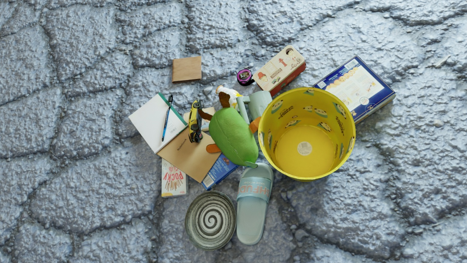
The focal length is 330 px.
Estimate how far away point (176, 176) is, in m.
1.099
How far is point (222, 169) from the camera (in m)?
1.071
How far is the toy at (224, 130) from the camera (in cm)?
102.1
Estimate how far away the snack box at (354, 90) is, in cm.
105.7
